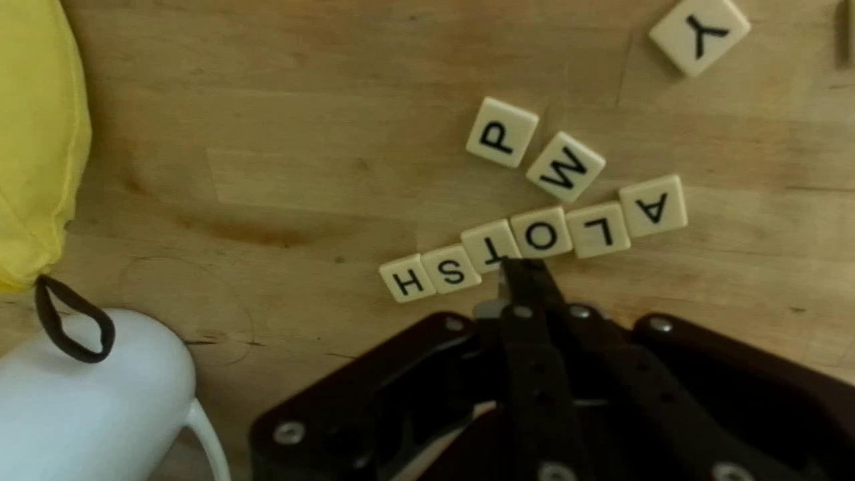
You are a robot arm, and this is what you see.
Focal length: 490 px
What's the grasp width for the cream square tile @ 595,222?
1.8 centimeters.
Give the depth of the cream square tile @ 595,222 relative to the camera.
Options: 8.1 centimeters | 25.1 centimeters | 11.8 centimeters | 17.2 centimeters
17.2 centimeters
